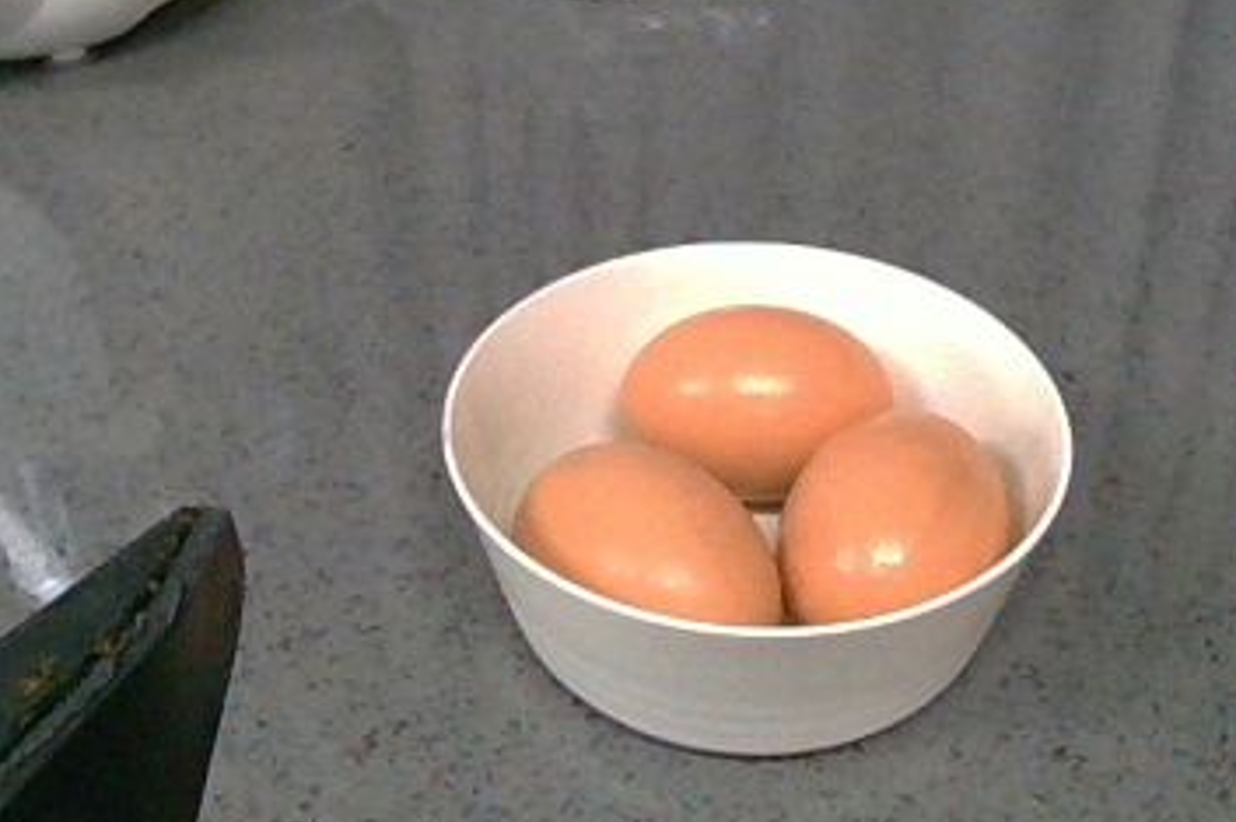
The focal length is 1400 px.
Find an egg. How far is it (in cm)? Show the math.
Location: (898, 512)
Edge pixels: (777, 546), (1002, 479)
Size in pixels = √((1002 - 777)² + (546 - 479)²) = 235 px
True size ≈ 4.4 cm
Distance from the camera = focal length · true size / size in pixels = 1400 · 4.4 / 235 = 26.2 cm
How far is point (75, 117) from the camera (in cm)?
48.5
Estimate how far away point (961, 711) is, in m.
0.26
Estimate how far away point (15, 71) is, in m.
0.52
